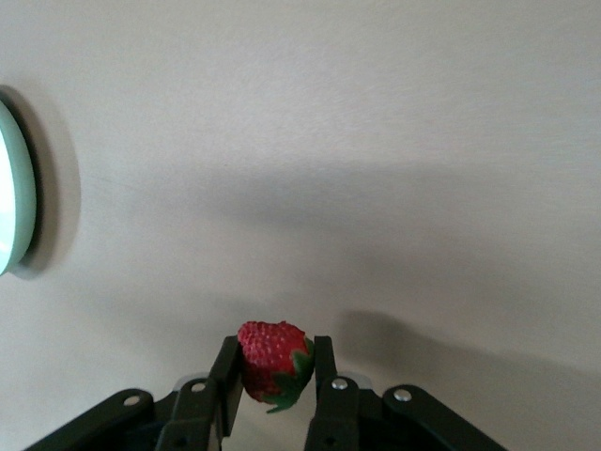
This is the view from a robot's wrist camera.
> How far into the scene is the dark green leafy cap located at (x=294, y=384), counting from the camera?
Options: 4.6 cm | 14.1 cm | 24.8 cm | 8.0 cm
14.1 cm
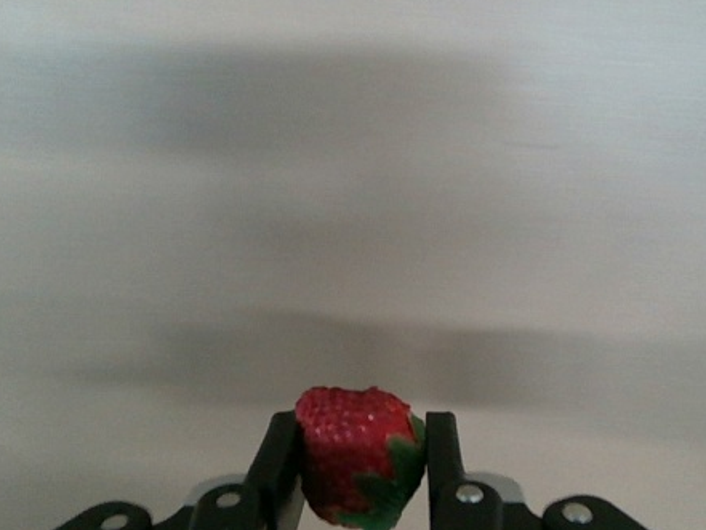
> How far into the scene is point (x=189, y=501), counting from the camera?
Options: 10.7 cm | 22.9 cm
22.9 cm
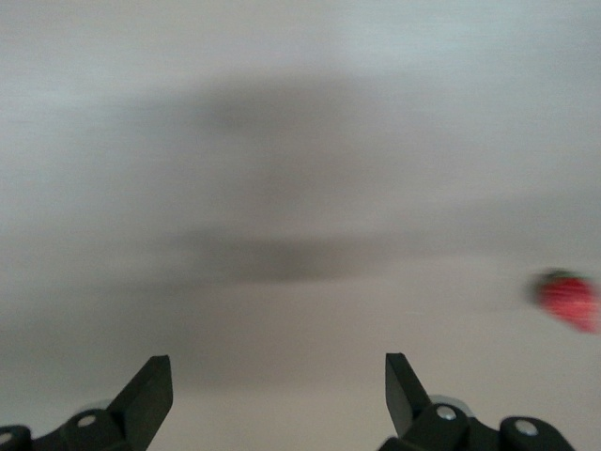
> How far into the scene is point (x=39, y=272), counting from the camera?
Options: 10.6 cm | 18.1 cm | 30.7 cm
30.7 cm
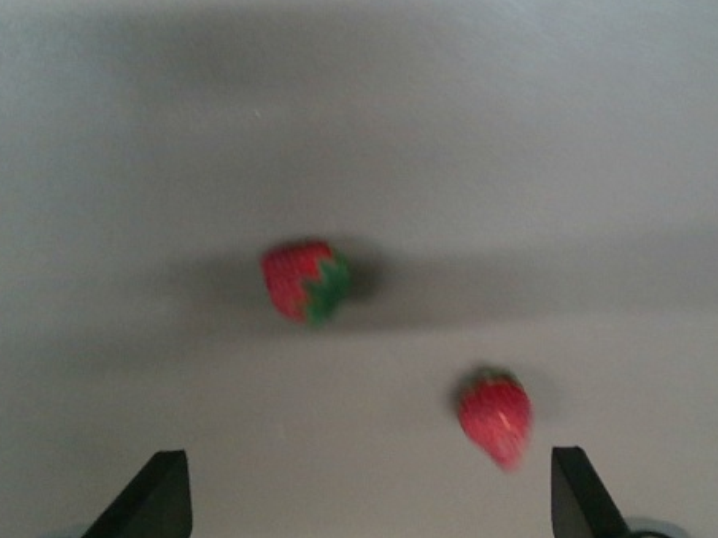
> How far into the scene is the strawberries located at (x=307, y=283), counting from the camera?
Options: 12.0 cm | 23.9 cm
23.9 cm
